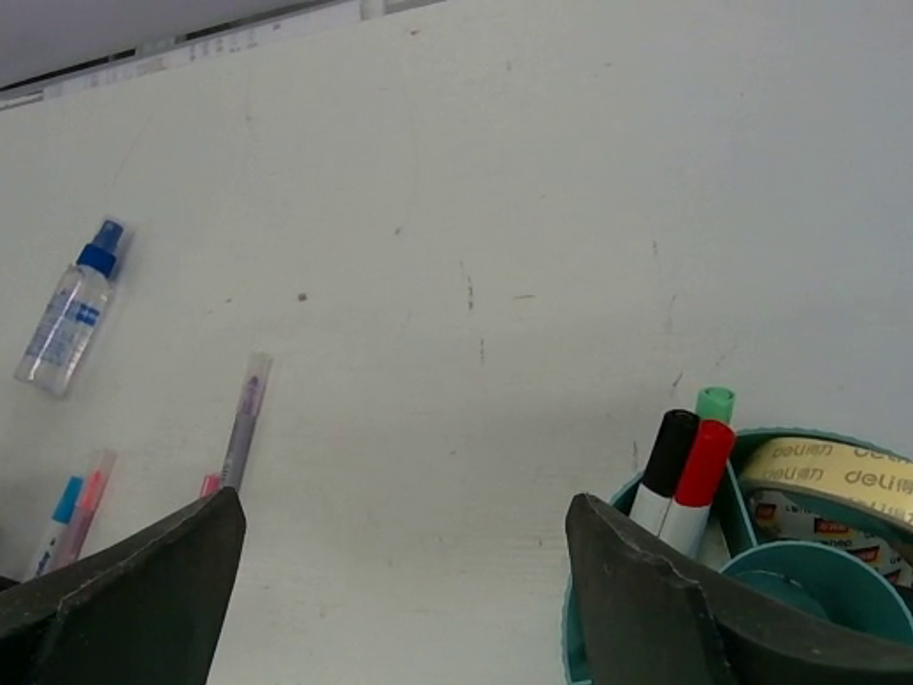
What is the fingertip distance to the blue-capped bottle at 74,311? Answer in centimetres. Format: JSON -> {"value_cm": 41.9}
